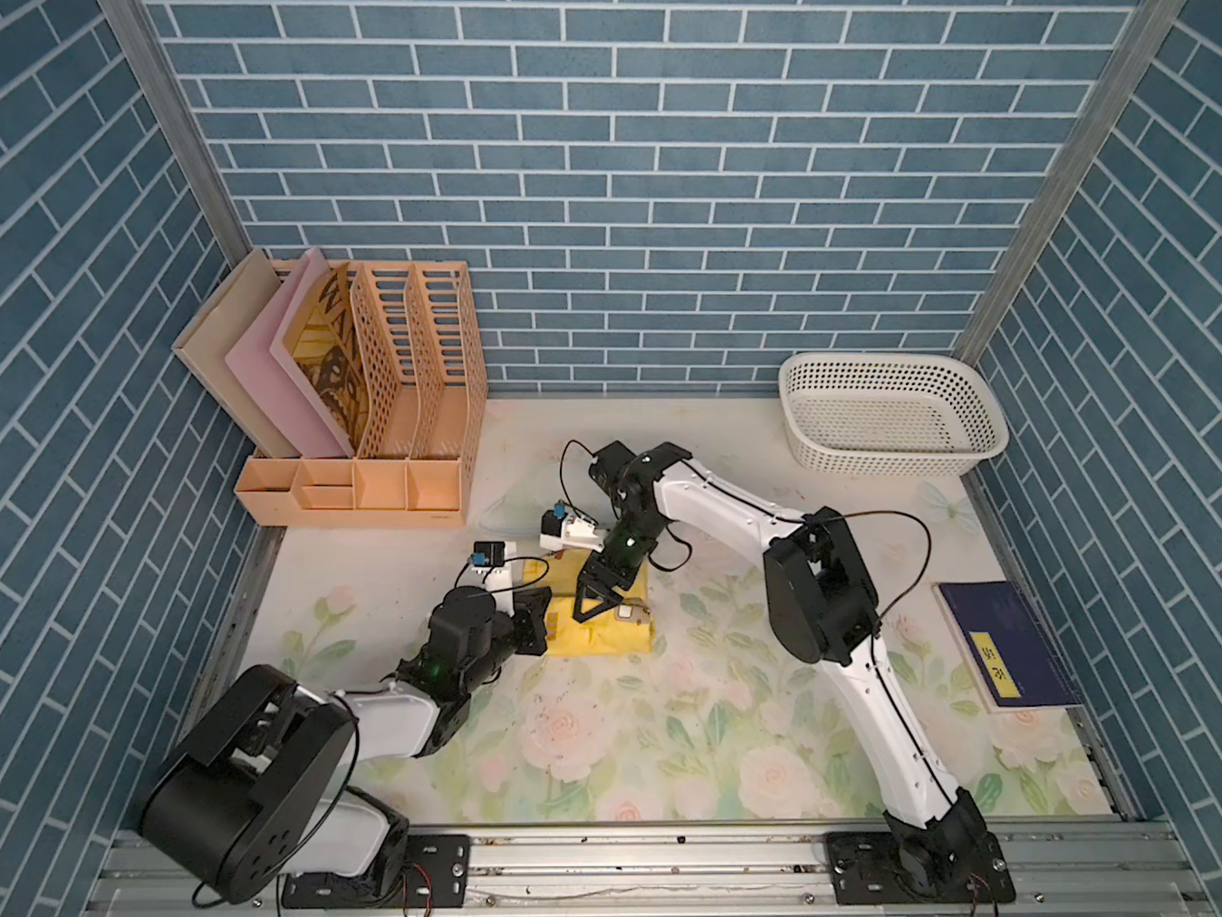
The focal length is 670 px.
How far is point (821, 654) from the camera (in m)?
0.631
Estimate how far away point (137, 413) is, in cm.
80.9
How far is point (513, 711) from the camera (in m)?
0.868
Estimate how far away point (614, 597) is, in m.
0.859
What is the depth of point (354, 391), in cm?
106.4
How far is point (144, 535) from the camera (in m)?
0.815
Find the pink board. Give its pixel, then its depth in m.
(266, 361), 0.872 m
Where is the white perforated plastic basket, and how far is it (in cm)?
(847, 417), 120.0 cm
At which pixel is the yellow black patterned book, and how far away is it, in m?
(325, 340), 1.006 m
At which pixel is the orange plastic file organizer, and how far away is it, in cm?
(419, 458), 108.8 cm
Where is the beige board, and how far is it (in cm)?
(205, 346), 88.3 cm
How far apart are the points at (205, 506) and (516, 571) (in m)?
0.478
